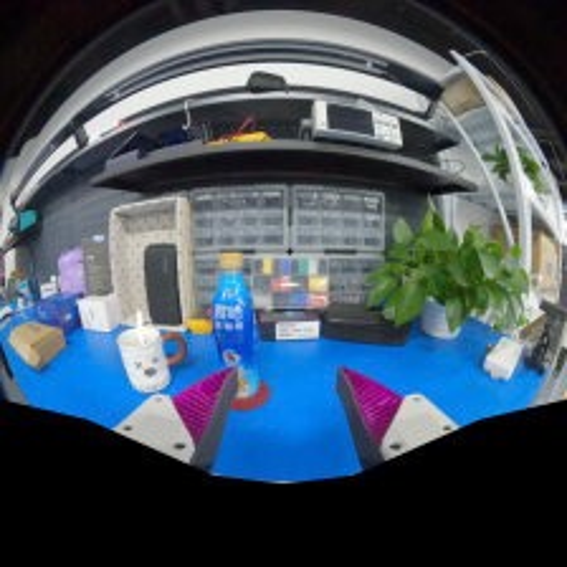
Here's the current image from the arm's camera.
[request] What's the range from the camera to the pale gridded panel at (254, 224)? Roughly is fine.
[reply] 0.58 m
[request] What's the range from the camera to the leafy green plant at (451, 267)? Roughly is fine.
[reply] 0.31 m
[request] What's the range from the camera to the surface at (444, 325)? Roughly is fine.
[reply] 0.45 m
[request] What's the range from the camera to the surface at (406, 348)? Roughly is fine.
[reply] 0.44 m
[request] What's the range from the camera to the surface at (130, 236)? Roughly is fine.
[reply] 0.55 m
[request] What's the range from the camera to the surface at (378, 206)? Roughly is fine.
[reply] 0.58 m
